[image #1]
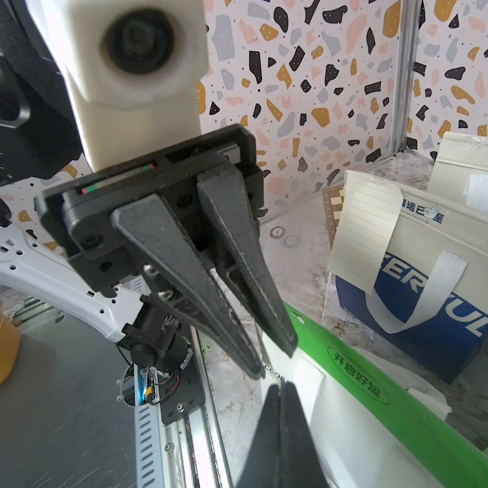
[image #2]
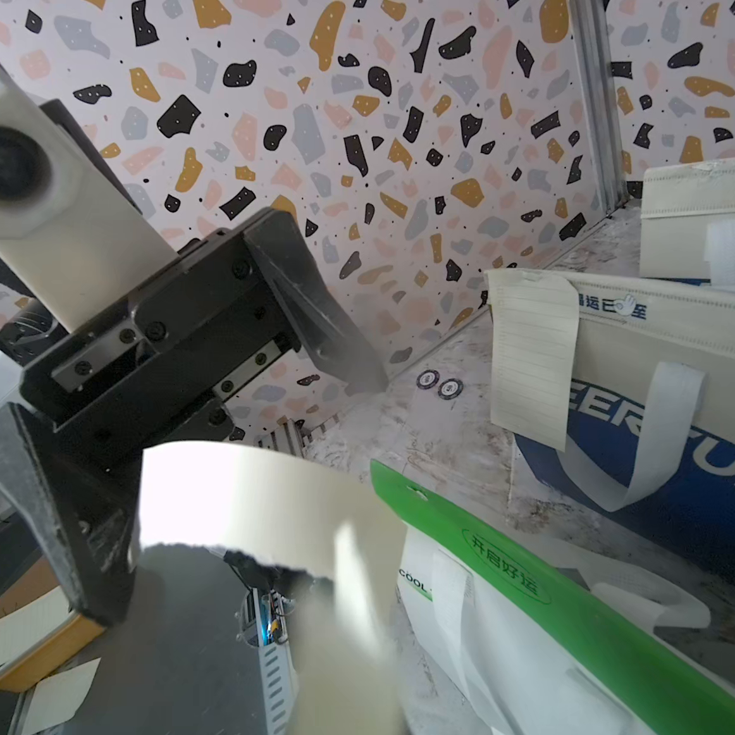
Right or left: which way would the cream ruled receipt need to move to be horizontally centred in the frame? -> left
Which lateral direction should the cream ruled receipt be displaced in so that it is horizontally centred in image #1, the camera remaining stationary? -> left
